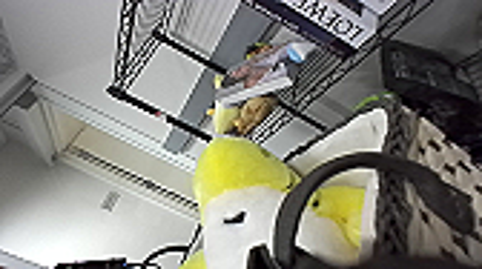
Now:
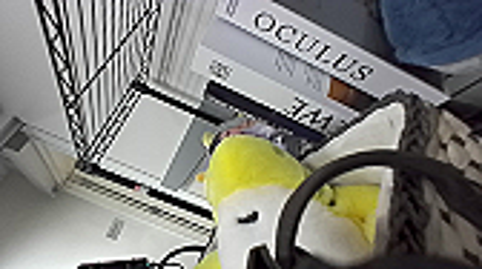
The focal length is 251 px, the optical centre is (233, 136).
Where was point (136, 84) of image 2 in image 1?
[156, 33]
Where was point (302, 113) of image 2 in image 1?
[306, 6]
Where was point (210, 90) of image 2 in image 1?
out of view
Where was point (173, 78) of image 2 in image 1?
[189, 31]
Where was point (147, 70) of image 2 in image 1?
[168, 20]
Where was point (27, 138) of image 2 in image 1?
[35, 98]
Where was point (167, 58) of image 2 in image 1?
[185, 12]
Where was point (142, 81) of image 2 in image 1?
[161, 31]
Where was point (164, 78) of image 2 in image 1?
[181, 31]
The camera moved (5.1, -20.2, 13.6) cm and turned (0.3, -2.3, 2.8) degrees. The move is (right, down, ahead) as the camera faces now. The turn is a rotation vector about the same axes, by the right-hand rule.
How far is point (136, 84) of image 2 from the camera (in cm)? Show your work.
Same point in image 1: (156, 33)
Lens distortion: small
Corrected for the turn = (156, 33) rotated by (-0.3, 2.3, -2.8) degrees = (162, 39)
Disparity in y = 39 - 84 = -45 px
Pixels from centre = 39 - 136 = -97 px
Depth = (focal length * move down - pixels from centre * move ahead) / disparity = (251 * (-20.2) - (-97) * 13.6) / (-45) = (-5070.2 - (-1319.2)) / (-45) = -3751 / (-45) = 83.4 cm
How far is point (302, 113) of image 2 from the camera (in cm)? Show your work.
Same point in image 1: (306, 6)
Lens distortion: small
Corrected for the turn = (306, 6) rotated by (-0.3, 2.3, -2.8) degrees = (310, 2)
Disparity in y = 2 - 113 = -111 px
Pixels from centre = 2 - 136 = -134 px
Depth = (focal length * move down - pixels from centre * move ahead) / disparity = (251 * (-20.2) - (-134) * 13.6) / (-111) = (-5070.2 - (-1822.4)) / (-111) = -3247.8 / (-111) = 29.3 cm
